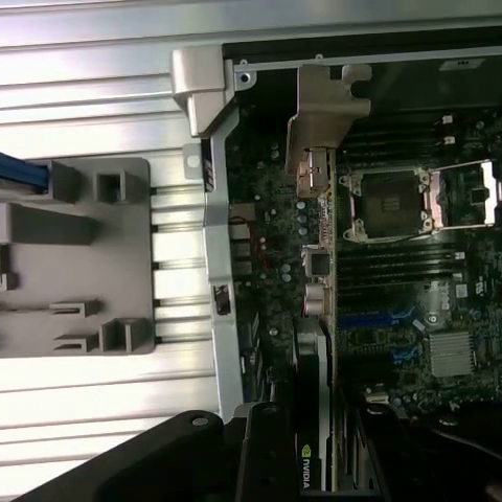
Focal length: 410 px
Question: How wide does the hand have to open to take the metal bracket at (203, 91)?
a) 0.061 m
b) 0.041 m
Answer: b

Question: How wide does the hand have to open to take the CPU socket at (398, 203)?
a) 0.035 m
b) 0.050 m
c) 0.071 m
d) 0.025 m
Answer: c

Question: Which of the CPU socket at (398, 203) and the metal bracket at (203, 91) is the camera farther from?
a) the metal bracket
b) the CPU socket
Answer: b

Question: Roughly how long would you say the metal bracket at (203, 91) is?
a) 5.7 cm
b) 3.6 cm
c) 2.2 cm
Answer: a

